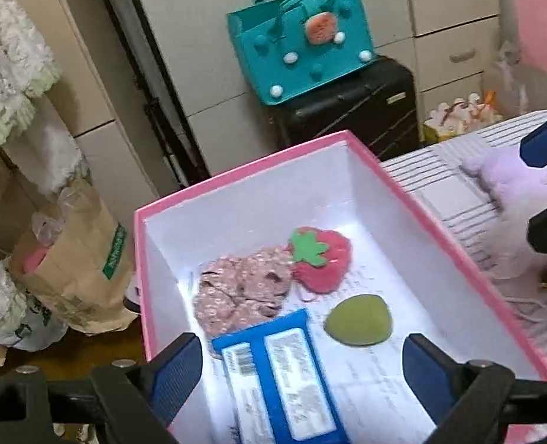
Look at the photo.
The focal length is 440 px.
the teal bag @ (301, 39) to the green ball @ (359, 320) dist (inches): 28.3
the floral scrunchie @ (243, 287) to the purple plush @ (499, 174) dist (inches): 11.1
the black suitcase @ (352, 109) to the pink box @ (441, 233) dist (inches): 29.6
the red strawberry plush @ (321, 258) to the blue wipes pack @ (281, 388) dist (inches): 4.7
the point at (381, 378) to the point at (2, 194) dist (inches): 48.5
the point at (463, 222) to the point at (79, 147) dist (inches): 42.2
